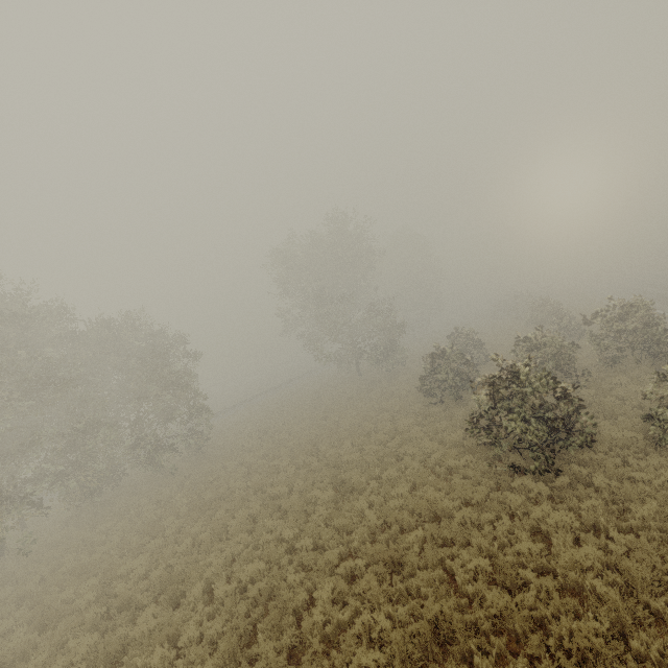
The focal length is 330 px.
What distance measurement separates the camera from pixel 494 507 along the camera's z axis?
31.0ft

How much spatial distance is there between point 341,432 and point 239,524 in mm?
8986

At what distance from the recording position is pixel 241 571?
34.0ft

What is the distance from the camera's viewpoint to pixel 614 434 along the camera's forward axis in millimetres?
10977

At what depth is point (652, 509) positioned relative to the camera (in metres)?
7.70

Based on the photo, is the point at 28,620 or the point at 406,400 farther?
the point at 406,400

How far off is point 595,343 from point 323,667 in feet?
60.6

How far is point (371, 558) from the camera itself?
9.16 meters

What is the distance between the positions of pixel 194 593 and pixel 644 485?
12.6 m

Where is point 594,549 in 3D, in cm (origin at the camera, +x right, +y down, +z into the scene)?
(555, 459, 712)

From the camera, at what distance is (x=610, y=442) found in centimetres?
1081

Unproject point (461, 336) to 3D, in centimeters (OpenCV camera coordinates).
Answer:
(989, 20, 2584)

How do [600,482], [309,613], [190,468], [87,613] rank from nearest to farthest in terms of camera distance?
[309,613] < [600,482] < [87,613] < [190,468]

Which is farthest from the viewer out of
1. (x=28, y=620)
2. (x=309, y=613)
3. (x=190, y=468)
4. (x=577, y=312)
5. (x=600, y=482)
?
(x=577, y=312)

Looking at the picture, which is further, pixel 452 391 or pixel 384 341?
pixel 384 341

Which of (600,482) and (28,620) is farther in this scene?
(28,620)

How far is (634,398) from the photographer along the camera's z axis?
44.4ft

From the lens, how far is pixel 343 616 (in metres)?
7.66

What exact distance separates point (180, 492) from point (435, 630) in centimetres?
1617

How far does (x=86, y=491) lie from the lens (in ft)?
65.3

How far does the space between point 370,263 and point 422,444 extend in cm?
2211

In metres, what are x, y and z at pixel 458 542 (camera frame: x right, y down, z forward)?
(3.37, 5.63, 9.02)
